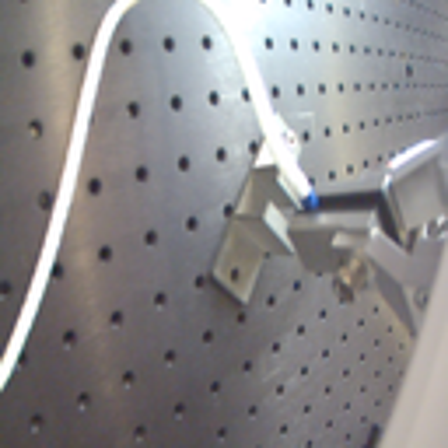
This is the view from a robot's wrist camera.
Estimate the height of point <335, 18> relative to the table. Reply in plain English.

Measured up from the table, point <335, 18> is at 0.0cm.

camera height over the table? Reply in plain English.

The camera is 16.7cm above the table.

